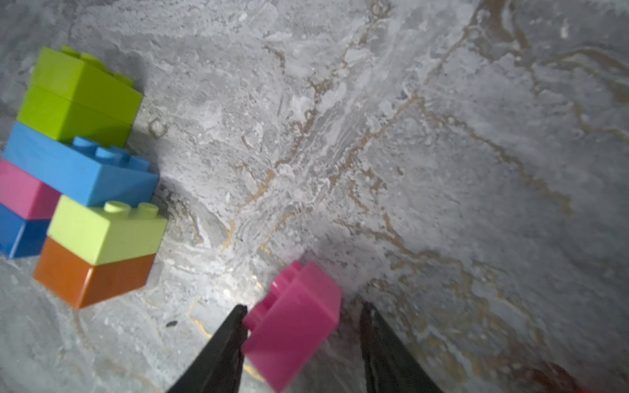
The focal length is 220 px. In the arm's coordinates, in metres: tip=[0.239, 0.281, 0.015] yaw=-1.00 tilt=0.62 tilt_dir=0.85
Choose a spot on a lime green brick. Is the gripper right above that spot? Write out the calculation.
Lime green brick: pixel (110, 233)
Going straight down, the gripper lands at: (306, 317)
Gap right in the image ≈ -0.085 m
Gap up in the image ≈ 0.033 m
Image right, in the arm's axes = (cos(yaw), sin(yaw)) = (cos(-1.00), sin(-1.00)) = (0.540, -0.841)
Image up, in the arm's axes = (-sin(yaw), cos(yaw)) = (0.841, 0.540)
Move = gap right × image right + gap up × image up = -0.085 × (0.540, -0.841) + 0.033 × (0.841, 0.540) = (-0.018, 0.089) m
Goal = tip + move = (0.239, 0.281) + (-0.018, 0.089) = (0.221, 0.370) m
Length of the move = √((-0.018)² + 0.089²) = 0.091 m
Lined up (within 0.02 m)? 0.091 ≥ 0.02, so no
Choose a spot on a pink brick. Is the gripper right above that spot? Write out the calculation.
Pink brick: pixel (291, 321)
Going straight down, the gripper lands at: (306, 317)
Gap right in the image ≈ -0.001 m
Gap up in the image ≈ 0.008 m
Image right, in the arm's axes = (cos(yaw), sin(yaw)) = (cos(-1.00), sin(-1.00)) = (0.540, -0.841)
Image up, in the arm's axes = (-sin(yaw), cos(yaw)) = (0.841, 0.540)
Move = gap right × image right + gap up × image up = -0.001 × (0.540, -0.841) + 0.008 × (0.841, 0.540) = (0.006, 0.005) m
Goal = tip + move = (0.239, 0.281) + (0.006, 0.005) = (0.245, 0.286) m
Length of the move = √(0.006² + 0.005²) = 0.008 m
Lined up (within 0.02 m)? 0.008 < 0.02, so yes
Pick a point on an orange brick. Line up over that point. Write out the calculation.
Orange brick: pixel (84, 284)
Going straight down, the gripper lands at: (306, 317)
Gap right in the image ≈ -0.095 m
Gap up in the image ≈ 0.012 m
Image right, in the arm's axes = (cos(yaw), sin(yaw)) = (cos(-1.00), sin(-1.00)) = (0.540, -0.841)
Image up, in the arm's axes = (-sin(yaw), cos(yaw)) = (0.841, 0.540)
Move = gap right × image right + gap up × image up = -0.095 × (0.540, -0.841) + 0.012 × (0.841, 0.540) = (-0.041, 0.086) m
Goal = tip + move = (0.239, 0.281) + (-0.041, 0.086) = (0.198, 0.367) m
Length of the move = √((-0.041)² + 0.086²) = 0.095 m
Lined up to begin with (within 0.02 m)? 0.095 ≥ 0.02, so no
